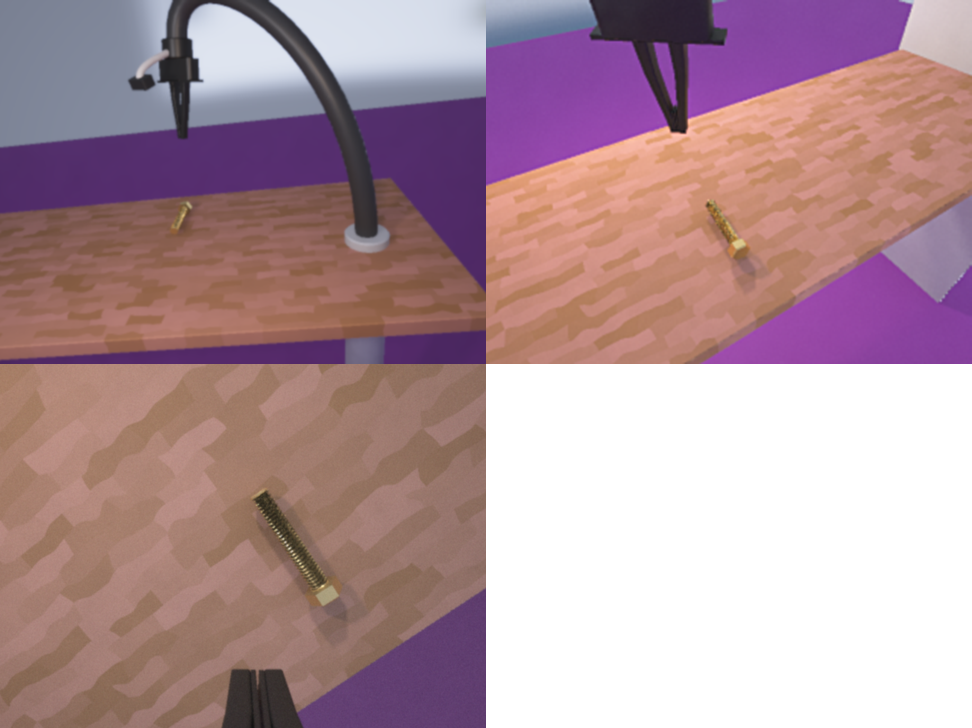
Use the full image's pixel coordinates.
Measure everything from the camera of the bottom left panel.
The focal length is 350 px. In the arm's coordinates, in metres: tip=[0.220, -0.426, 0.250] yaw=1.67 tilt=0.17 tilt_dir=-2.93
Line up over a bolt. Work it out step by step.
Bolt: pixel (298, 552)
Going straight down, the gripper lands at: (246, 562)
Gap right in the picture ≈ 0.049 m
Gap up in the picture ≈ 0.015 m
Picture right, in the arm's axes = (cos(yaw), sin(yaw)) = (cos(1.67), sin(1.67)) = (-0.099, 0.995)
Picture up, in the arm's axes = (-sin(yaw), cos(yaw)) = (-0.995, -0.099)
Move = gap right × picture right + gap up × picture up = 0.049 × (-0.099, 0.995) + 0.015 × (-0.995, -0.099) = (-0.020, 0.047) m
Target = tip + move = (0.220, -0.426) + (-0.020, 0.047) = (0.200, -0.379) m
Distance to move = √((-0.020)² + 0.047²) = 0.051 m
Lined up before moving (within 0.02 m)? 0.051 ≥ 0.02, so no
